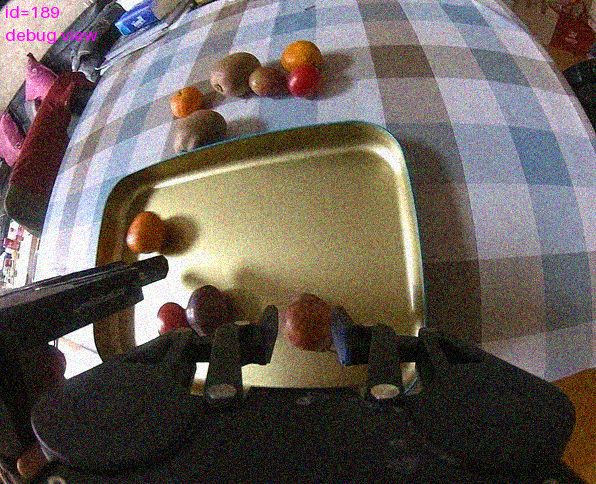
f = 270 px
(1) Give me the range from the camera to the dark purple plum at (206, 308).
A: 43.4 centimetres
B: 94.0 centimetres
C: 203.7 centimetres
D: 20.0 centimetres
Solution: D
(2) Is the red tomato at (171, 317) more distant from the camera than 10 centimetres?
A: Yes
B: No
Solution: A
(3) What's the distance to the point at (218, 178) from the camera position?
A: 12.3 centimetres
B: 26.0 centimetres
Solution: B
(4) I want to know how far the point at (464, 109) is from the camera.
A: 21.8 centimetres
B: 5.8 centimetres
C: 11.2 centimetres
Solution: A
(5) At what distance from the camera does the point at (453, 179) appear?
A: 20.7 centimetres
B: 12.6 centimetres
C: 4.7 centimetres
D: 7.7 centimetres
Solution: A
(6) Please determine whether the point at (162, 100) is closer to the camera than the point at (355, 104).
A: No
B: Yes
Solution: A
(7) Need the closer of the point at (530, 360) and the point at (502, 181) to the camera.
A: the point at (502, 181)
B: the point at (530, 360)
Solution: B
